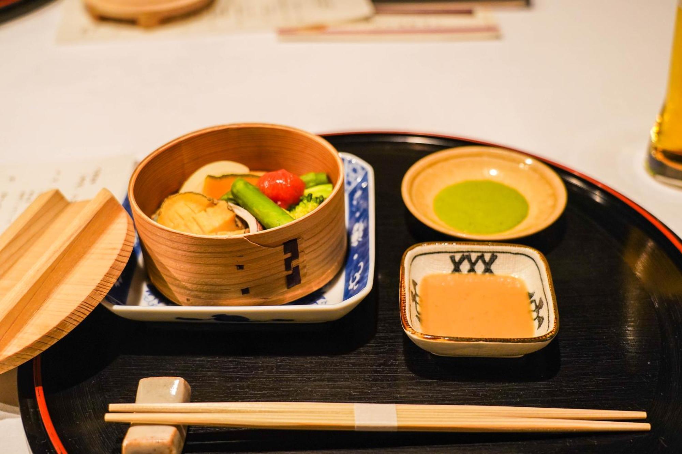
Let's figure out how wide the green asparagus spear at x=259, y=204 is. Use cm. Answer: 1.2
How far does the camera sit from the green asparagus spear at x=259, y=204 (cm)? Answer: 41.9
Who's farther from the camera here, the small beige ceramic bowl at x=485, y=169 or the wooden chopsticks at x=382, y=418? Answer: small beige ceramic bowl
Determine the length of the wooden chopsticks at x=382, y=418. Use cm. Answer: 24.1
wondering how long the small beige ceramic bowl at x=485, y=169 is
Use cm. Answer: 10.2
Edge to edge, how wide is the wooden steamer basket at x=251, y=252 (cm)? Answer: 10.6
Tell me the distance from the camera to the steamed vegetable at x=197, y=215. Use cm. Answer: 40.6
